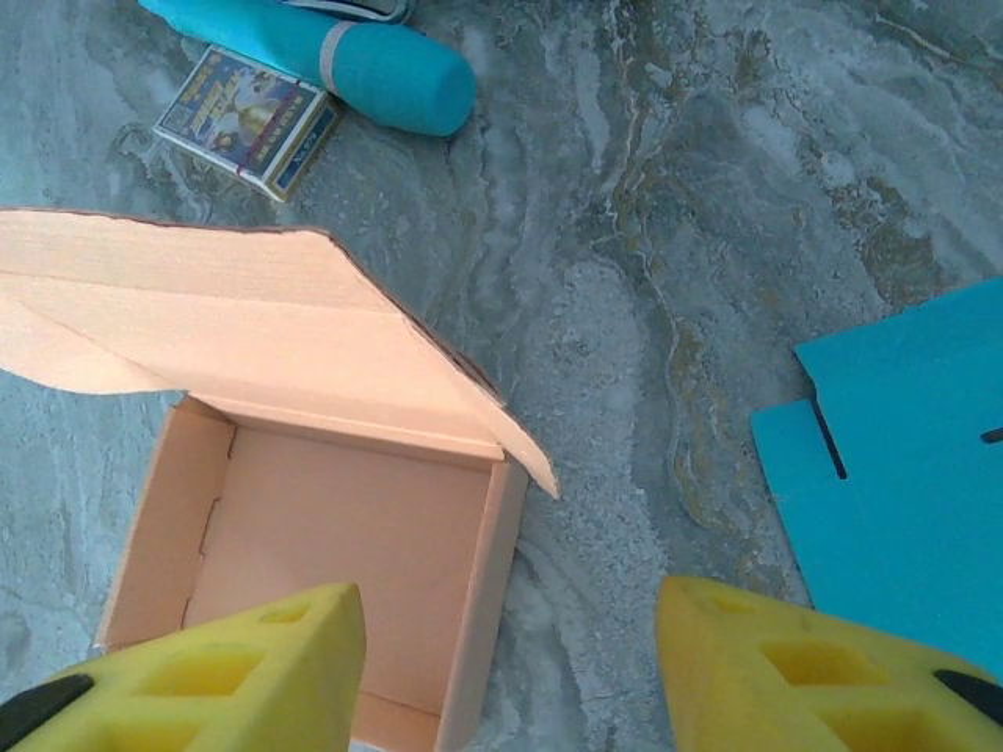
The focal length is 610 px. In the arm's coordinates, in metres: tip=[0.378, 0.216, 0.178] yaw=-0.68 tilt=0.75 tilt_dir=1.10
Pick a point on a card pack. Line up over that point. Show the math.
Card pack: pixel (251, 118)
Spot straight below the gripper: (589, 576)
Error right in the image ≈ -0.161 m
Error up in the image ≈ 0.230 m
Image right, in the arm's axes = (cos(yaw), sin(yaw)) = (cos(-0.68), sin(-0.68)) = (0.778, -0.629)
Image up, in the arm's axes = (-sin(yaw), cos(yaw)) = (0.629, 0.778)
Move = error right × image right + error up × image up = -0.161 × (0.778, -0.629) + 0.230 × (0.629, 0.778) = (0.019, 0.280) m
Goal = tip + move = (0.378, 0.216) + (0.019, 0.280) = (0.397, 0.496) m
Distance to move = √(0.019² + 0.280²) = 0.281 m
Already lined up (within 0.02 m)? 0.281 ≥ 0.02, so no
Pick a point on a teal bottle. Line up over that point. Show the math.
Teal bottle: pixel (345, 55)
Spot straight below the gripper: (589, 576)
Error right in the image ≈ -0.097 m
Error up in the image ≈ 0.236 m
Image right, in the arm's axes = (cos(yaw), sin(yaw)) = (cos(-0.68), sin(-0.68)) = (0.778, -0.629)
Image up, in the arm's axes = (-sin(yaw), cos(yaw)) = (0.629, 0.778)
Move = error right × image right + error up × image up = -0.097 × (0.778, -0.629) + 0.236 × (0.629, 0.778) = (0.073, 0.245) m
Goal = tip + move = (0.378, 0.216) + (0.073, 0.245) = (0.451, 0.461) m
Distance to move = √(0.073² + 0.245²) = 0.256 m
Already lined up (within 0.02 m)? 0.256 ≥ 0.02, so no
